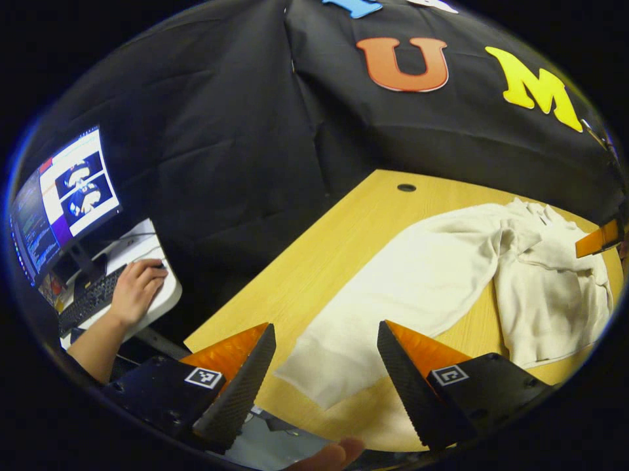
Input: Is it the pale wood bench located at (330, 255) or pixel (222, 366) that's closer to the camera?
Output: pixel (222, 366)
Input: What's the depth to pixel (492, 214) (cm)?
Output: 32
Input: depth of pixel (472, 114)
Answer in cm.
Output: 36
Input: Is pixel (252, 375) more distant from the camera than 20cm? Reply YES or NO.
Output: NO
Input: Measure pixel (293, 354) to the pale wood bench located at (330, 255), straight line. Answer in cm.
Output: 18
